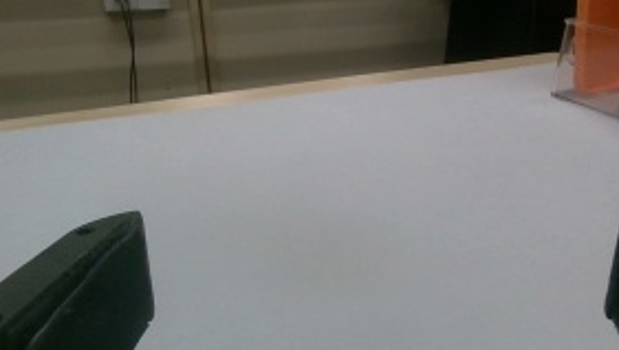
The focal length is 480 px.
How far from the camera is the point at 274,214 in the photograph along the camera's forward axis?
0.934 feet

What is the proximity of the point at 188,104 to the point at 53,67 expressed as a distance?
40.32 inches

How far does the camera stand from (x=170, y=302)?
0.220m

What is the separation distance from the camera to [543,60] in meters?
0.679

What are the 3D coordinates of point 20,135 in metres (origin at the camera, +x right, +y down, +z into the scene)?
(-0.223, -0.030, 0.381)

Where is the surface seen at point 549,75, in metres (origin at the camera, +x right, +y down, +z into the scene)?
(0.269, -0.111, 0.528)

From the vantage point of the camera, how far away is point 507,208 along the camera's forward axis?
0.951 ft

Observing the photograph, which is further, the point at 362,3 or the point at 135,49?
the point at 362,3

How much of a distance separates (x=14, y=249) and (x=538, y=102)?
439 mm

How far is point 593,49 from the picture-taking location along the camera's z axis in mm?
448

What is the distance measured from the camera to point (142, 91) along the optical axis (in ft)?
4.825

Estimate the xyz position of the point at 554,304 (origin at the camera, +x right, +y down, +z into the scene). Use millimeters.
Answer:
(115, 61, 216)

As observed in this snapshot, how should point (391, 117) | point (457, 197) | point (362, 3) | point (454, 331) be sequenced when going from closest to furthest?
1. point (454, 331)
2. point (457, 197)
3. point (391, 117)
4. point (362, 3)

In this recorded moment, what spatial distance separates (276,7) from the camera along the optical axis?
155.6cm

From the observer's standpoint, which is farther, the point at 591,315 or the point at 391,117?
the point at 391,117

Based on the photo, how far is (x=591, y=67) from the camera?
17.90 inches

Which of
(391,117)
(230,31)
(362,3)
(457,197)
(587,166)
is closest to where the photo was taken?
(457,197)

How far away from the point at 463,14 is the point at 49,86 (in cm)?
120.7

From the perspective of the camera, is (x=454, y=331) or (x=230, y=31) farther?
(x=230, y=31)

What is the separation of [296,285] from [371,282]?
0.037 metres

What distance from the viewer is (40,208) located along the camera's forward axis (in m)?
0.292

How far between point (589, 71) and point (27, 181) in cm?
48.8

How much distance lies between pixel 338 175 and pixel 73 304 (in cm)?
26.4
